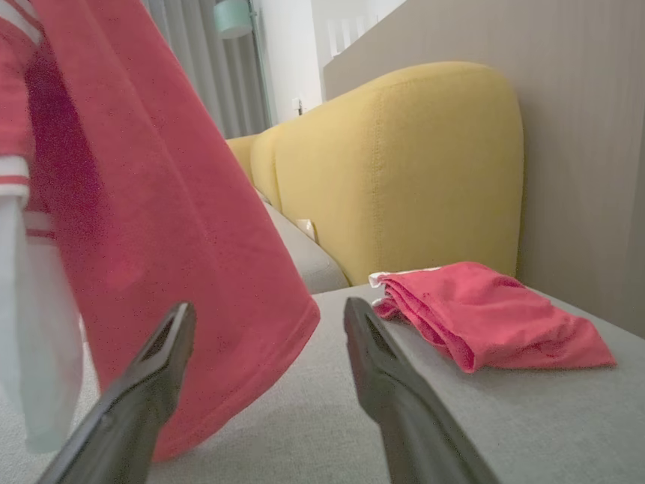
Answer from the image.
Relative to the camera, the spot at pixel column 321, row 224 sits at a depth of 100.9 cm.
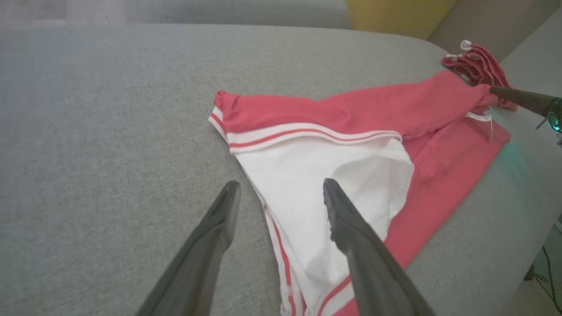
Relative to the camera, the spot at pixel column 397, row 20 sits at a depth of 62.2 cm.
